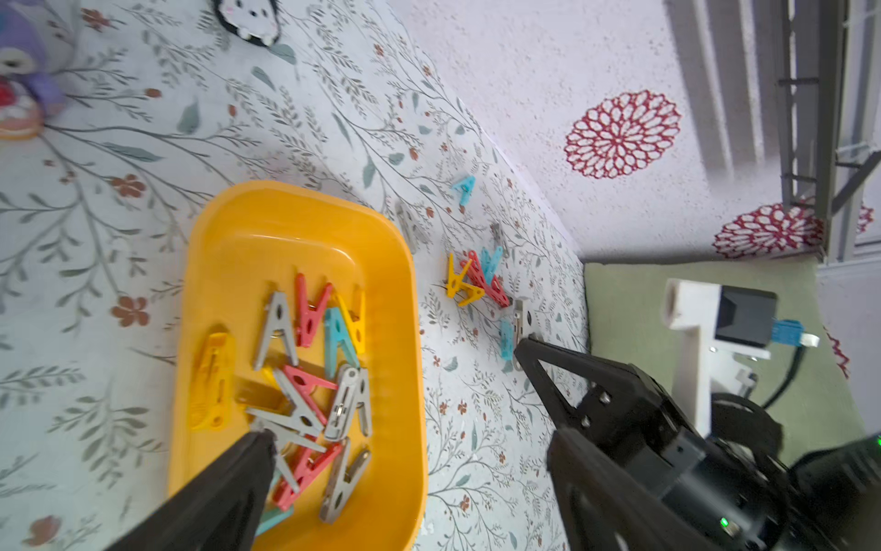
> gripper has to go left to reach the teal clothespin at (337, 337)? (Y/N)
Y
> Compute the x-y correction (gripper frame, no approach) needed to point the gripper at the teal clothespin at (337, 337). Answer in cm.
left: 6.9 centimetres; down: 7.9 centimetres
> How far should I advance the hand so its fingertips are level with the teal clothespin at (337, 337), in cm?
approximately 15.2 centimetres
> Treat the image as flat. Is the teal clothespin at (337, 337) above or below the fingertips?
above
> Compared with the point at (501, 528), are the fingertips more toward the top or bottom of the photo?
top
